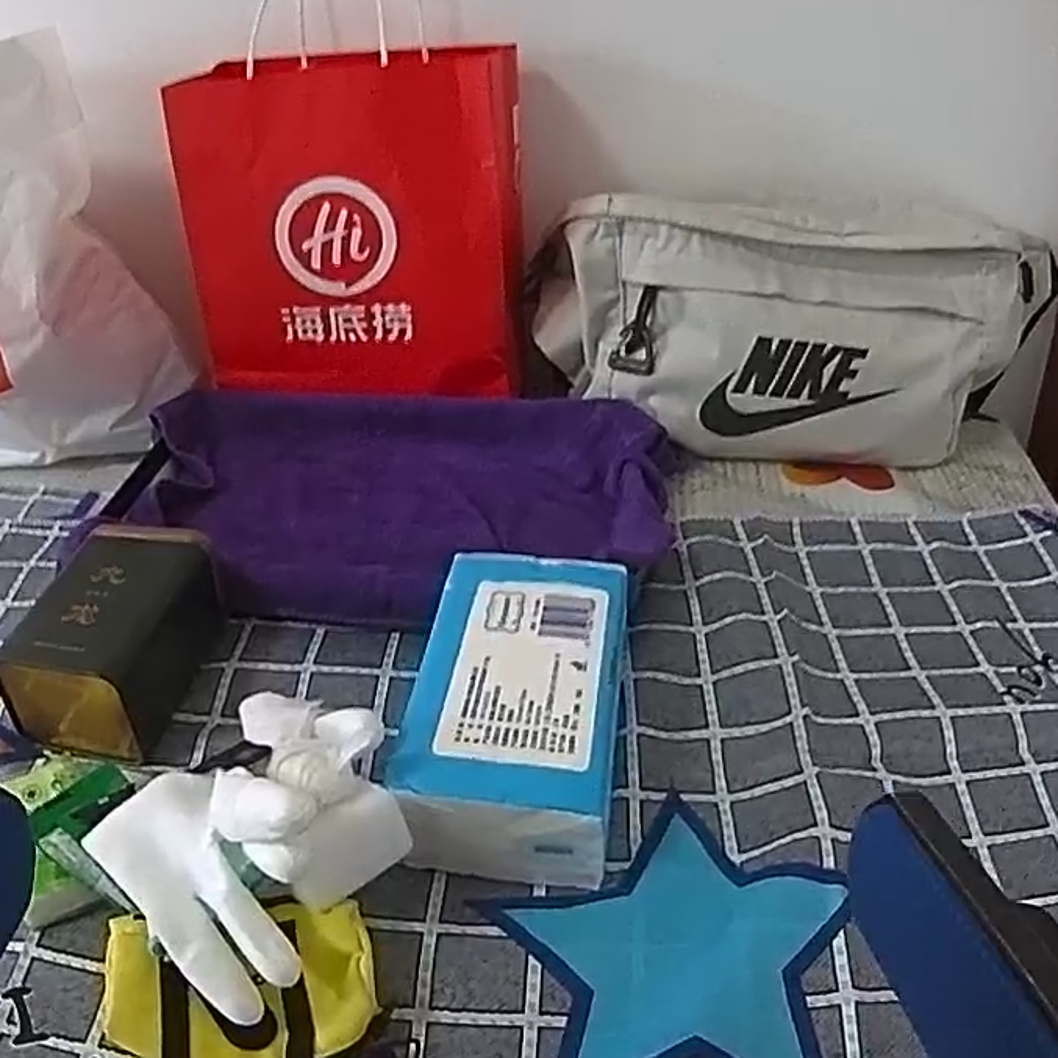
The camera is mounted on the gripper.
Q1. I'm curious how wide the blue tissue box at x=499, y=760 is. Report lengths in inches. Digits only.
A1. 3.6

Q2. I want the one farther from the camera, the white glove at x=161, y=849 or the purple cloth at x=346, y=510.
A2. purple cloth

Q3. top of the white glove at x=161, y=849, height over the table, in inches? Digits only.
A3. 2.3

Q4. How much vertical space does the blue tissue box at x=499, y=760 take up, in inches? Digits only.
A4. 2.2

